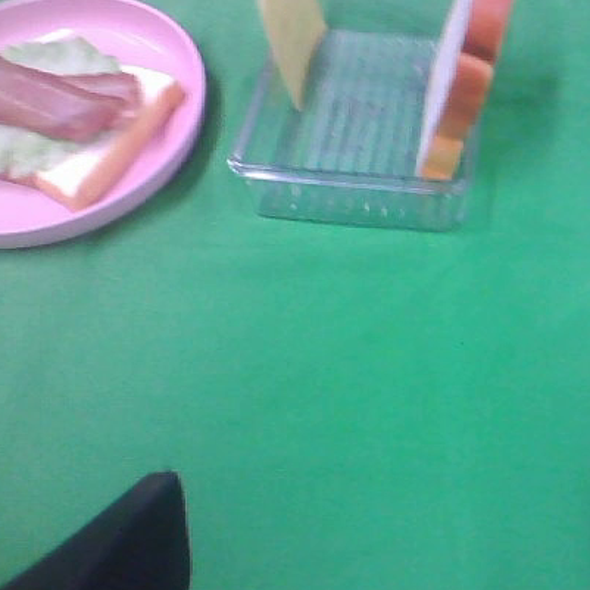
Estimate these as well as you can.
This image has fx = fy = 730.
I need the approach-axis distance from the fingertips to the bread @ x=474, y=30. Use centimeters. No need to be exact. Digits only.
28

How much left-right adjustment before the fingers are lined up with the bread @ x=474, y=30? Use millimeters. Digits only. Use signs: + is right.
50

